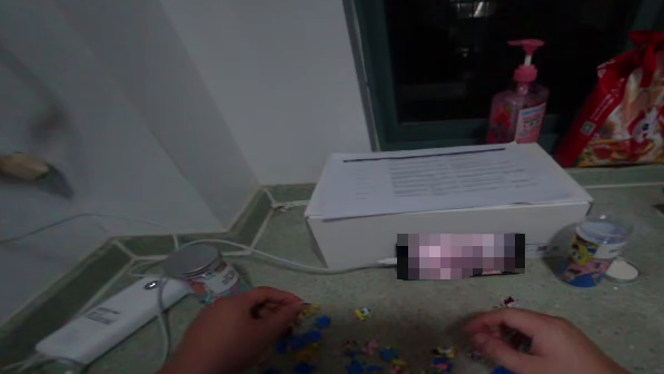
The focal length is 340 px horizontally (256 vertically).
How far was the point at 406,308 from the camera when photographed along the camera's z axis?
0.39 metres

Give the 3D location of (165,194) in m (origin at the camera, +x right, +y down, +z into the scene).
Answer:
(-0.205, 0.020, 0.512)

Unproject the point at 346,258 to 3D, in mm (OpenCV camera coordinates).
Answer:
(19, 128, 471)

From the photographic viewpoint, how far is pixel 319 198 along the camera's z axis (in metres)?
0.47

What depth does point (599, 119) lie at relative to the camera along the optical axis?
1.711 feet

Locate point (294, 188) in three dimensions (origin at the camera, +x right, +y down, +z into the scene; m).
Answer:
(-0.069, 0.008, 0.732)

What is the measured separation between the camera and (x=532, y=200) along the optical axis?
368 mm

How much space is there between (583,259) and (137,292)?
1.825 ft

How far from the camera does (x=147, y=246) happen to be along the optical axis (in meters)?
0.63

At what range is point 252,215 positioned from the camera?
0.64 m

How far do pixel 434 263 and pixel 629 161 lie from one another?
1.415 feet

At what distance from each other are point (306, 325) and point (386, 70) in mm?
574

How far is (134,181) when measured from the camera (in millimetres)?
504

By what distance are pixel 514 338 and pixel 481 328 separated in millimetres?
50

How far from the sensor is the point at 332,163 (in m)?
0.57

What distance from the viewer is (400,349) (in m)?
0.33
